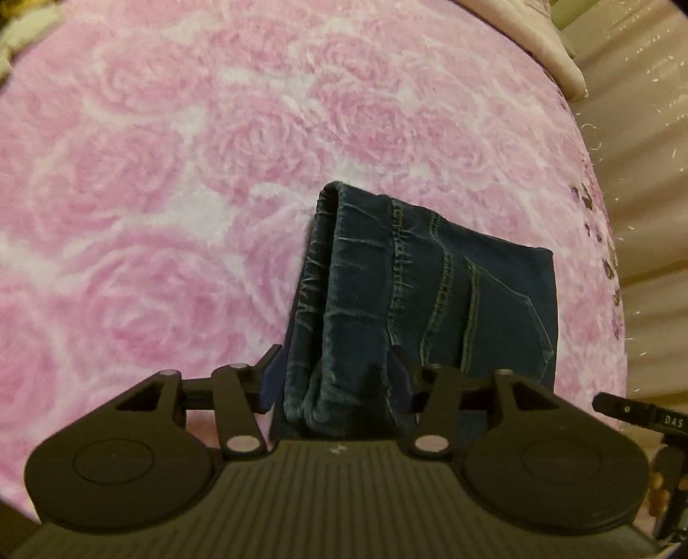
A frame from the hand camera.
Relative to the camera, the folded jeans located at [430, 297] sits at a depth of 222mm.
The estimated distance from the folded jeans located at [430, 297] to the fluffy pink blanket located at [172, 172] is 222mm.
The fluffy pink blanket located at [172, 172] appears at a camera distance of 227mm.
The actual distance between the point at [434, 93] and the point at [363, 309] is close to 369mm.
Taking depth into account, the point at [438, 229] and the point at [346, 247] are 103mm apart.
